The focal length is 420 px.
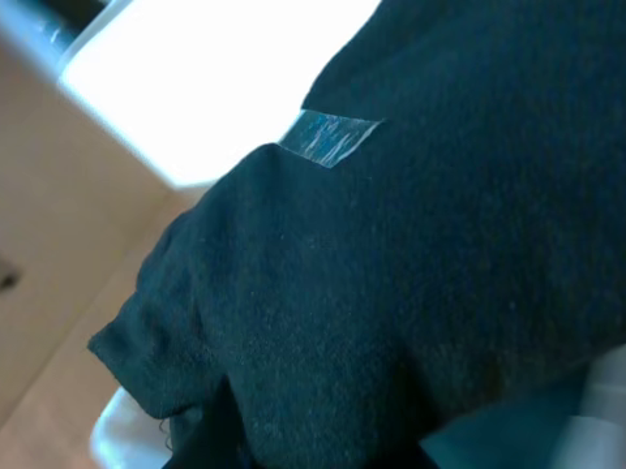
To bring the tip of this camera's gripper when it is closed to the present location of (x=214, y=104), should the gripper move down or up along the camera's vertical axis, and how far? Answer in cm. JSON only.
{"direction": "up", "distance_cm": 26.1}

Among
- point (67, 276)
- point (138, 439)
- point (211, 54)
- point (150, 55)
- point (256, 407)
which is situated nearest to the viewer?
point (256, 407)

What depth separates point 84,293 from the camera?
93.0 centimetres

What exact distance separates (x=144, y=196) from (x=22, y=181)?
0.826ft

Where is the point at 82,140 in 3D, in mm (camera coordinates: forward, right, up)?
(927, -514, 211)

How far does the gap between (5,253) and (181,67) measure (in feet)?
1.75

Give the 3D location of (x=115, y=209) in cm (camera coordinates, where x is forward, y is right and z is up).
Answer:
(97.7, -46.2, 5.9)

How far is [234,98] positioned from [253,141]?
0.318ft

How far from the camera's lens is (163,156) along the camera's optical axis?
1001mm

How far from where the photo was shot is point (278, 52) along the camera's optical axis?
565 mm

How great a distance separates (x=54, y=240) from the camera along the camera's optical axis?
35.13 inches

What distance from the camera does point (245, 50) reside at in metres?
0.59

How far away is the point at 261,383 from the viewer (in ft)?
0.21

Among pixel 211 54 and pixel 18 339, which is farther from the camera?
pixel 18 339

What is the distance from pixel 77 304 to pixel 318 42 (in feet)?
2.52

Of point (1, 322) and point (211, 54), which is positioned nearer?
point (211, 54)

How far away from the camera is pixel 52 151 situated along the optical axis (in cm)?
88.9

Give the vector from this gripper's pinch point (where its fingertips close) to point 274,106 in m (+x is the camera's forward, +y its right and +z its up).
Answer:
(0.568, -0.059, 0.236)

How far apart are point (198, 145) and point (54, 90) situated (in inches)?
13.28

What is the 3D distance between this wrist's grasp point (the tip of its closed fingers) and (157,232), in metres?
0.94

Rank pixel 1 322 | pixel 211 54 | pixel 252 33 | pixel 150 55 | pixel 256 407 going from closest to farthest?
pixel 256 407
pixel 252 33
pixel 211 54
pixel 150 55
pixel 1 322

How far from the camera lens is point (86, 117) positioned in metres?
0.93

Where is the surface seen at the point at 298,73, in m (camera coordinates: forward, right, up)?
(0.580, -0.021, 0.222)

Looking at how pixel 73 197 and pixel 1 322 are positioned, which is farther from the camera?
pixel 73 197

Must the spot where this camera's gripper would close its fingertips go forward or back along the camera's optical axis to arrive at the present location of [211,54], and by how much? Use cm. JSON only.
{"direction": "forward", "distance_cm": 53.2}

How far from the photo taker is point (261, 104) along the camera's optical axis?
0.67 m

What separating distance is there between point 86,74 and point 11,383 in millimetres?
646
